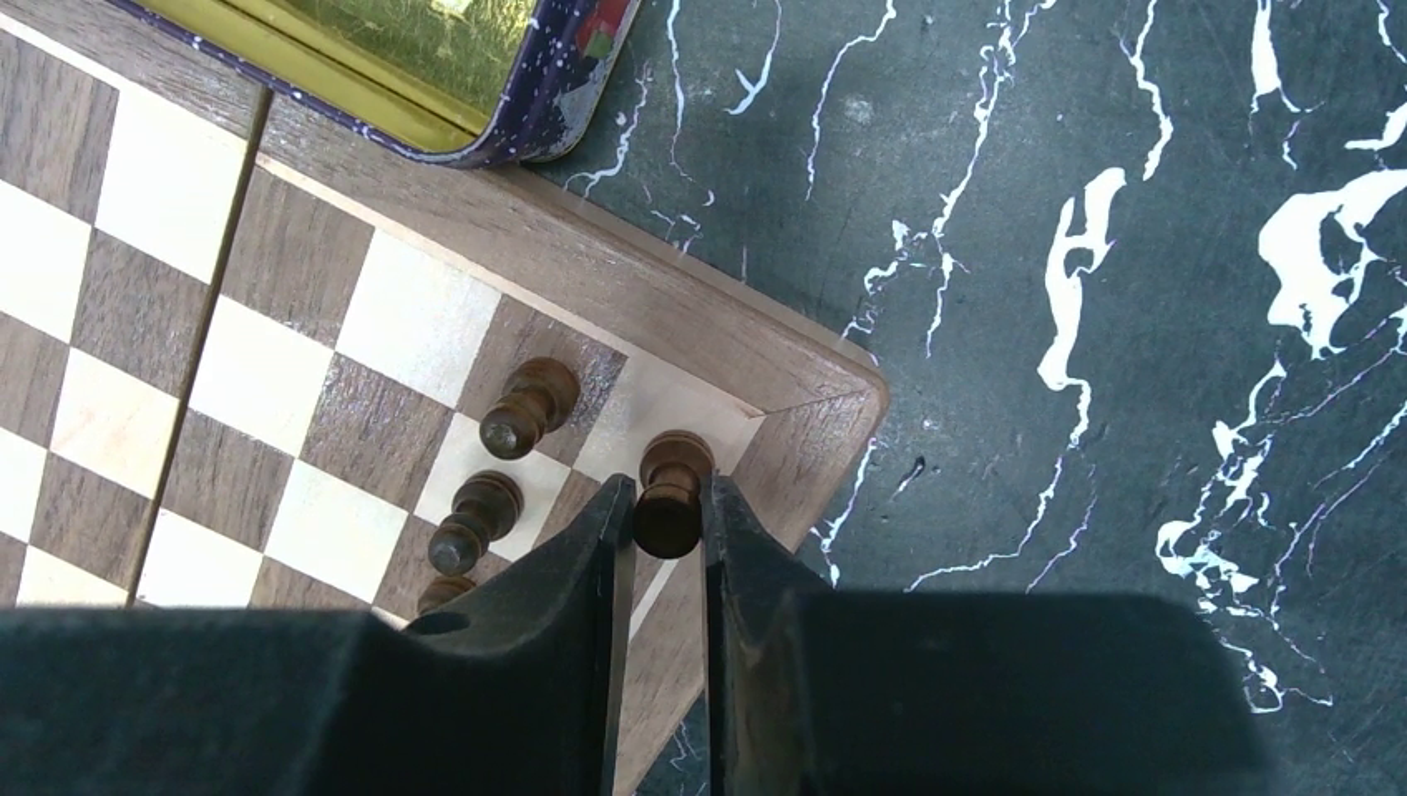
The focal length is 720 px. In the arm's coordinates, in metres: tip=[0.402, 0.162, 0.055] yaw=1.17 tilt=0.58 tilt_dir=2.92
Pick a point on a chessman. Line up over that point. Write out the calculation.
Chessman: at (530, 413)
Where the gripper would land: (666, 490)
Error right in the image ~ -0.025 m
Error up in the image ~ 0.018 m
Image right, in the arm's axes = (cos(yaw), sin(yaw)) = (cos(1.17), sin(1.17)) = (0.390, 0.921)
Image up, in the arm's axes = (-sin(yaw), cos(yaw)) = (-0.921, 0.390)
Move = error right * image right + error up * image up = -0.025 * (0.390, 0.921) + 0.018 * (-0.921, 0.390) = (-0.026, -0.016) m
Target = tip + move = (0.402, 0.162) + (-0.026, -0.016) = (0.376, 0.146) m
Length of the move = sqrt((-0.026)**2 + (-0.016)**2) = 0.031 m
Lined up to begin with (within 0.02 m)? 0.031 >= 0.02, so no
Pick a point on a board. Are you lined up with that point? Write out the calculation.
Board: at (291, 299)
Where the gripper would land: (666, 490)
Error right in the image ~ -0.085 m
Error up in the image ~ 0.037 m
Image right, in the arm's axes = (cos(yaw), sin(yaw)) = (cos(1.17), sin(1.17)) = (0.390, 0.921)
Image up, in the arm's axes = (-sin(yaw), cos(yaw)) = (-0.921, 0.390)
Move = error right * image right + error up * image up = -0.085 * (0.390, 0.921) + 0.037 * (-0.921, 0.390) = (-0.067, -0.064) m
Target = tip + move = (0.402, 0.162) + (-0.067, -0.064) = (0.335, 0.098) m
Length of the move = sqrt((-0.067)**2 + (-0.064)**2) = 0.093 m
Lined up (within 0.02 m)? 0.093 >= 0.02, so no
